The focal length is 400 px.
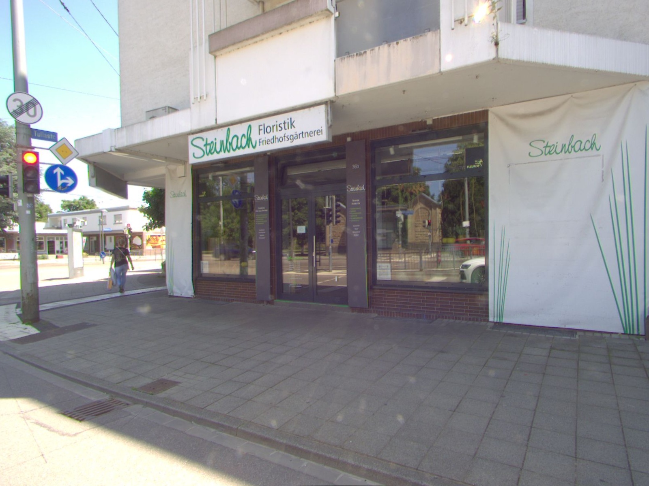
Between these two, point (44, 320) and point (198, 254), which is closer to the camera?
point (44, 320)

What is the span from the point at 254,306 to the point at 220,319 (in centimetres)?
126

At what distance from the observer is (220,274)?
9.68 meters

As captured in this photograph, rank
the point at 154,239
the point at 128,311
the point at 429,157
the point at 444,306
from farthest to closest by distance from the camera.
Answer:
the point at 154,239 → the point at 128,311 → the point at 429,157 → the point at 444,306

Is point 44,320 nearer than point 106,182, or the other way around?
point 44,320

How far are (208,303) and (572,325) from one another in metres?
7.08

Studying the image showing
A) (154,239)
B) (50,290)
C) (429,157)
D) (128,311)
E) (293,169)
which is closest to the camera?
(429,157)

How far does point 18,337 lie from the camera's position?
282 inches

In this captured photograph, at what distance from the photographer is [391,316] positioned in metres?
7.10

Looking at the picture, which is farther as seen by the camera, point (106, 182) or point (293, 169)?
point (106, 182)

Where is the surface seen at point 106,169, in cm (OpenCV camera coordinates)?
(-579, -186, 1091)

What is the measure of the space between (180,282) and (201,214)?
176 centimetres

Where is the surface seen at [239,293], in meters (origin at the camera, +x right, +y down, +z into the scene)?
(-1.94, 1.12, 9.23)

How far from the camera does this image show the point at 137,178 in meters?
11.4

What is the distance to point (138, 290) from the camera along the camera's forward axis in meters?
12.3

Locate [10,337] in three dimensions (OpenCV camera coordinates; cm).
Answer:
(-543, 159, 715)

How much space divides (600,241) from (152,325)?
7384mm

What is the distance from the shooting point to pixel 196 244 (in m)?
10.0

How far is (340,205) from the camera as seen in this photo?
1579 cm

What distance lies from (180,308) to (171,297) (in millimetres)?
1843

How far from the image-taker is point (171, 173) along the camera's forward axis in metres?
10.5

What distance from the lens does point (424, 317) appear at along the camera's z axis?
266 inches

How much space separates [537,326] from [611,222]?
5.65 ft
